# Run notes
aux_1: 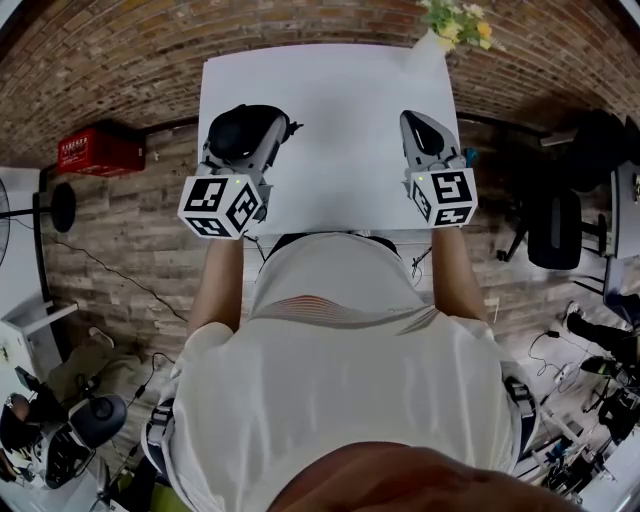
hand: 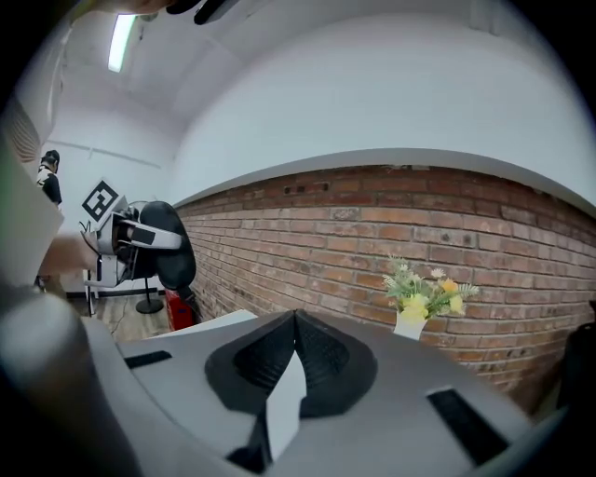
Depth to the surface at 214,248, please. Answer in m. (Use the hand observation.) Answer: 0.973 m.
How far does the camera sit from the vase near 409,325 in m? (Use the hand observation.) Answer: 0.245 m.
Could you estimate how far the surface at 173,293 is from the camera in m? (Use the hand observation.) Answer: 0.998 m.
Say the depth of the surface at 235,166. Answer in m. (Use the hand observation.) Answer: 0.672 m.
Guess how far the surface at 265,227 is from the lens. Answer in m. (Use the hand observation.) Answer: 0.712 m.
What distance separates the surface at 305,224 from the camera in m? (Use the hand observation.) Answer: 0.595 m.
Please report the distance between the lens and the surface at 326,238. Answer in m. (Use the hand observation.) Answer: 0.544 m.
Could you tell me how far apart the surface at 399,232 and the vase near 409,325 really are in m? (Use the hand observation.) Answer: 0.291 m.
